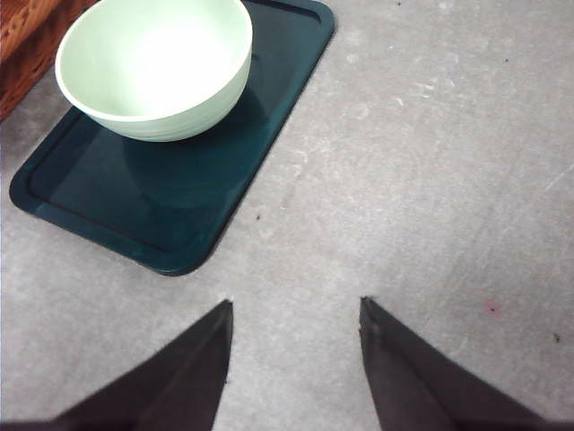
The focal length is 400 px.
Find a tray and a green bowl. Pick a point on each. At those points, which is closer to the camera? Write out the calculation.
Tray: at (158, 204), depth ≈ 28.5 cm
Green bowl: at (156, 69), depth ≈ 32.3 cm
Comparison: 28.5 < 32.3
Closer to the camera: tray
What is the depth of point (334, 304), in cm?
25.1
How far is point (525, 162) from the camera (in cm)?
28.6
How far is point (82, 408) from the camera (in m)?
0.071
